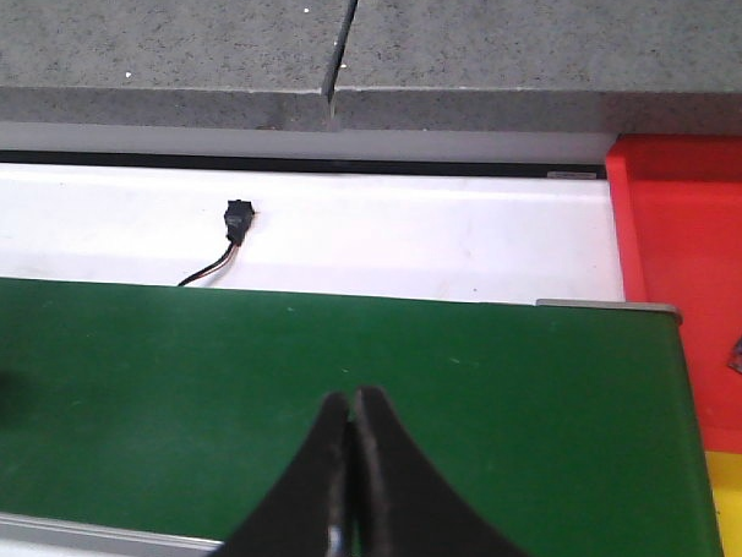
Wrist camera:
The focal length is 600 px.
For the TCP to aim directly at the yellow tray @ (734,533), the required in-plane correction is 0.210 m right and 0.181 m down.
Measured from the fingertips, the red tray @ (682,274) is 0.399 m away.
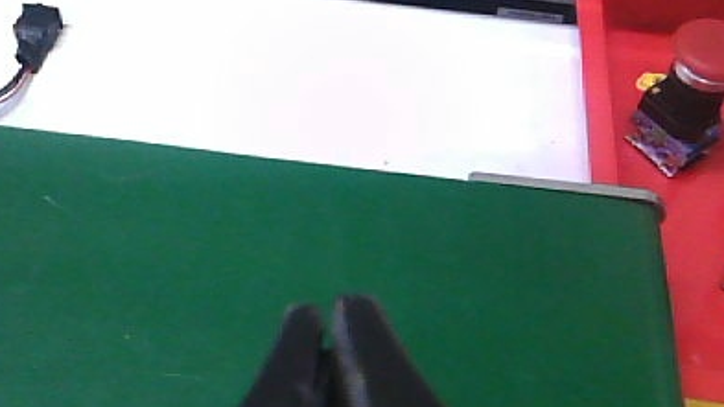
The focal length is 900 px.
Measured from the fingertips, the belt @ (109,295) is 0.230 m away.
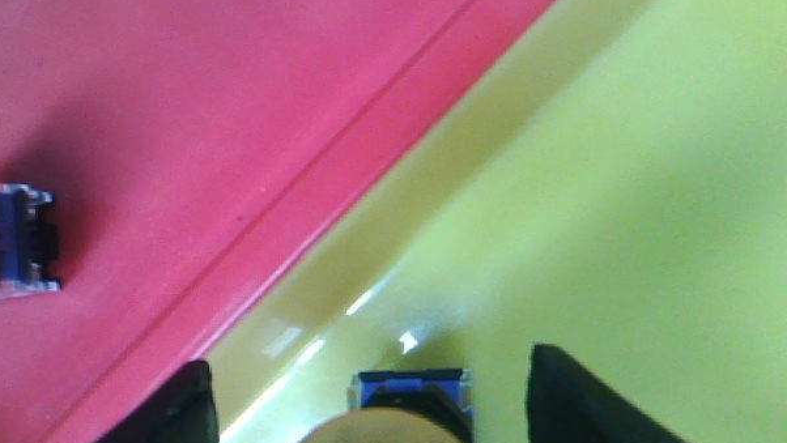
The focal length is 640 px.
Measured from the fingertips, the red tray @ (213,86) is 0.115 m away.
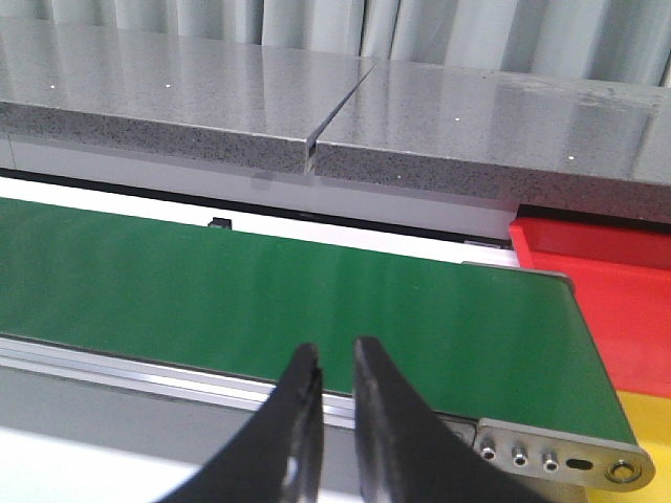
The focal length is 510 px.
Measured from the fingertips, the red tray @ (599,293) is 0.445 m away.
